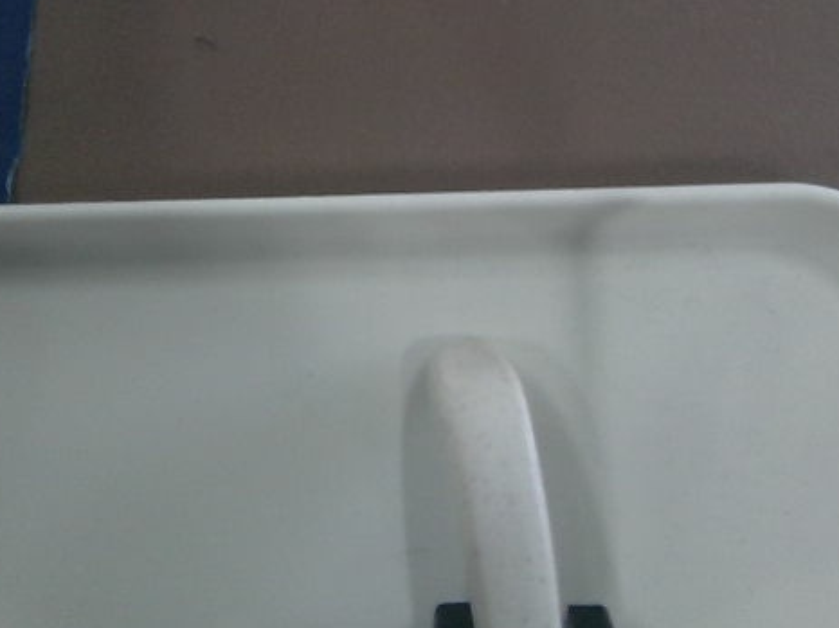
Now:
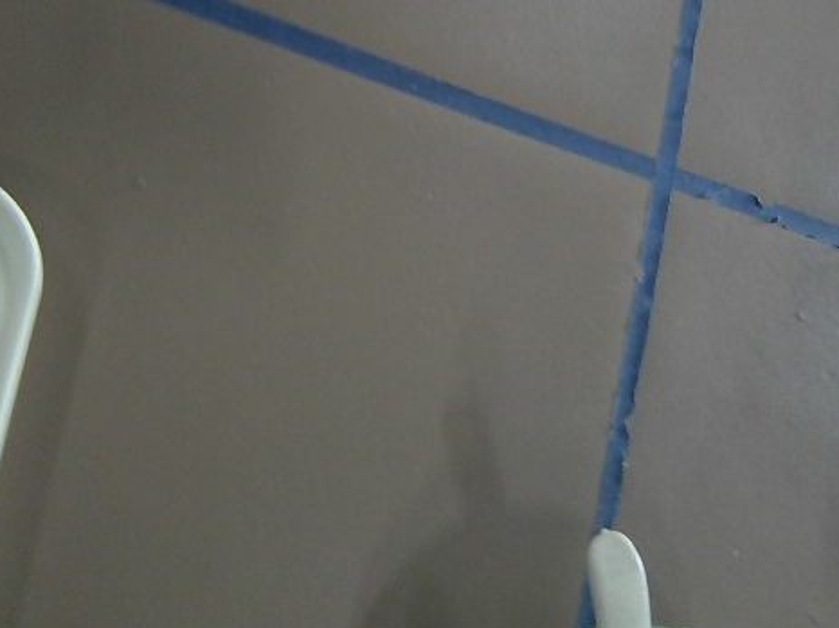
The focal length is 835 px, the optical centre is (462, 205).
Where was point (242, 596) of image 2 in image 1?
out of view
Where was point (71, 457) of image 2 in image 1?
out of view
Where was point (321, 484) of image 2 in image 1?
out of view
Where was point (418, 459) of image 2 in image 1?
out of view
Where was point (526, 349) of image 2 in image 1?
out of view
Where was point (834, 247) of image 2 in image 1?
out of view
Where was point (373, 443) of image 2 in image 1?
out of view
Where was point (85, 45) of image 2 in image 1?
out of view
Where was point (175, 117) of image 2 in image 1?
out of view
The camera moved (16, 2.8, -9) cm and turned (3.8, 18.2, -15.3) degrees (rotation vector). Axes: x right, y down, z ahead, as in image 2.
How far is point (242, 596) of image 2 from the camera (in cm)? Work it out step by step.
Match in image 1: out of view, so can't triangulate
Depth by eye ≈ 28.1 cm
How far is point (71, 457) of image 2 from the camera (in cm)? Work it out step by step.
Match in image 1: out of view, so can't triangulate
Depth by eye ≈ 26.9 cm
